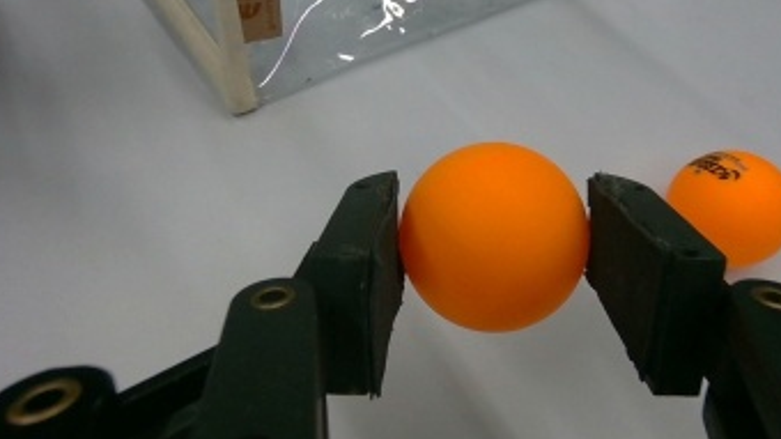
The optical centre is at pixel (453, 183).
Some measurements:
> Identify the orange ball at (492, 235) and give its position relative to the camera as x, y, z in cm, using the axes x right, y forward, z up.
(0.6, 7.5, -0.8)
